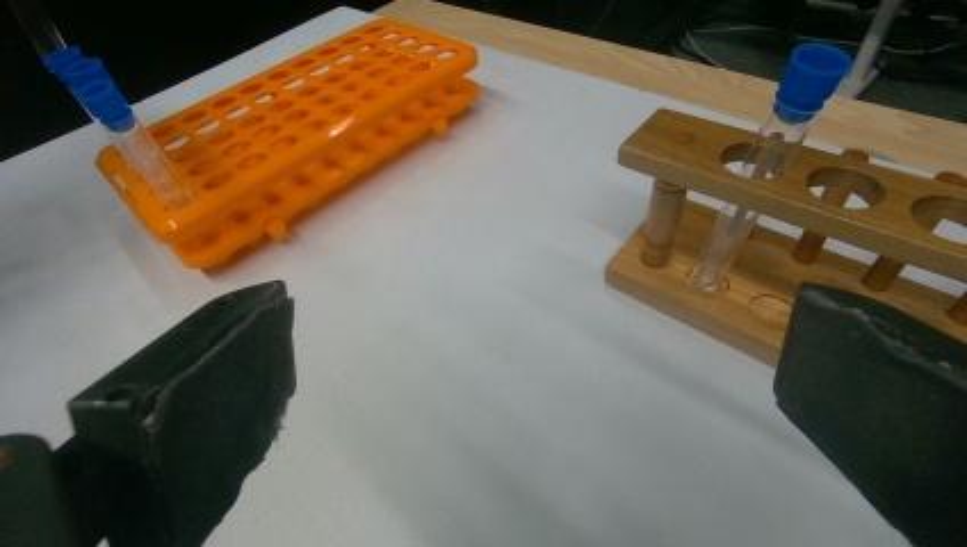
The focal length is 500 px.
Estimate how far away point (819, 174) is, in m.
0.174
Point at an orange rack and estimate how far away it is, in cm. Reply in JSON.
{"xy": [283, 137], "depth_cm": 30.7}
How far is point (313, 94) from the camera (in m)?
0.351
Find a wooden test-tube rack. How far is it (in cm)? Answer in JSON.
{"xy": [683, 147], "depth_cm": 18.9}
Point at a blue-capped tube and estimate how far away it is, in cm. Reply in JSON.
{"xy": [817, 67], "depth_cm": 14.5}
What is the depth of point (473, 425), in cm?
21.6
